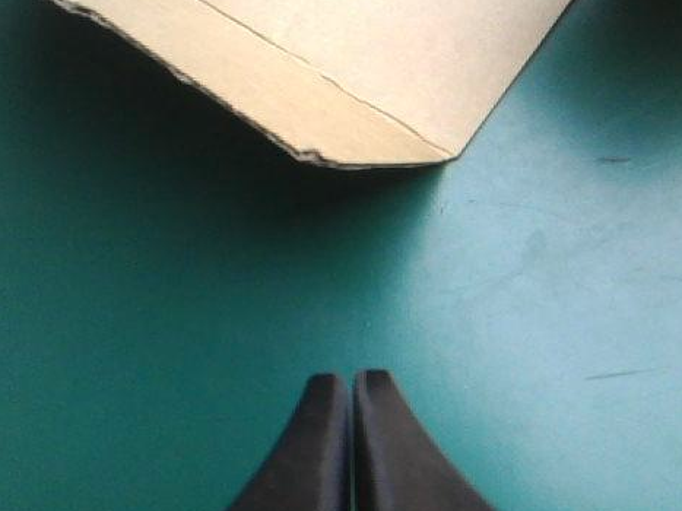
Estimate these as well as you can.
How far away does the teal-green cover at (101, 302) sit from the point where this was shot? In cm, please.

approximately 22.5 cm

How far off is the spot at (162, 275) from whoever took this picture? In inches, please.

approximately 8.8 in

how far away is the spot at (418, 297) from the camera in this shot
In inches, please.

approximately 8.3 in

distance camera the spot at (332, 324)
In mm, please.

approximately 212 mm

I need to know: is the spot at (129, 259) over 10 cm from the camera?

yep

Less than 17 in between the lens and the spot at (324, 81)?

yep

